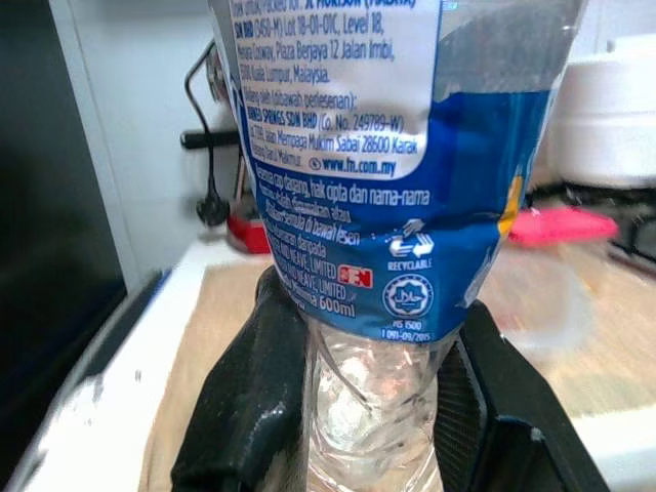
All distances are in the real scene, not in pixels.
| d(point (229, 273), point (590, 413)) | 37.2 cm |
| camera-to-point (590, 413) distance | 23.9 cm |
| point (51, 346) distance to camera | 46.7 cm |
